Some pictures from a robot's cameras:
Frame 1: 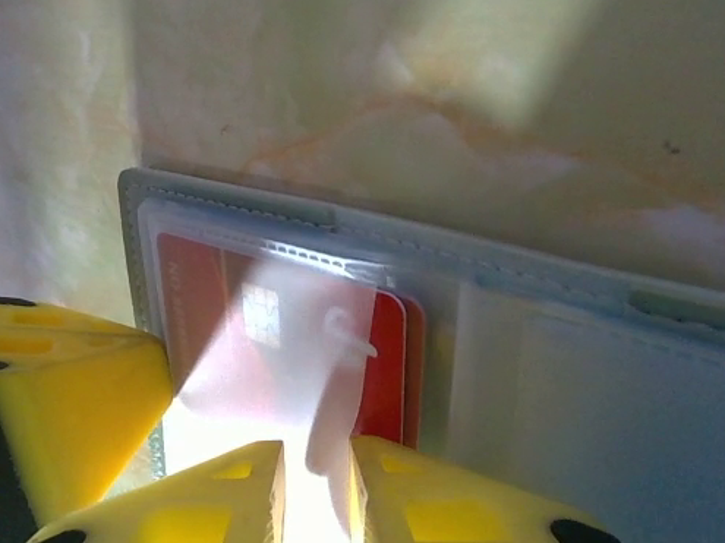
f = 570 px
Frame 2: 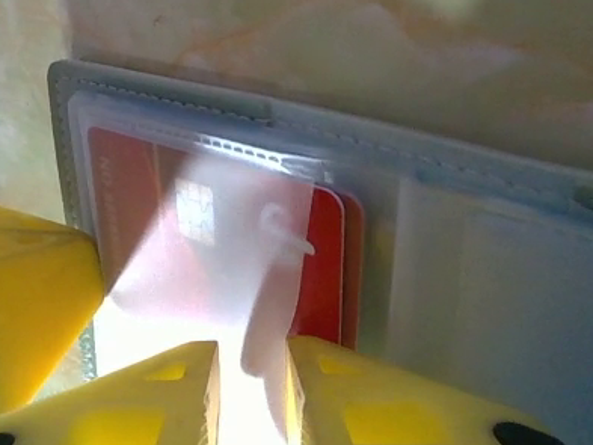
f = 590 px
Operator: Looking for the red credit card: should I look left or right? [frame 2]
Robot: left
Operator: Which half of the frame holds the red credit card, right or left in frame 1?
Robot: left
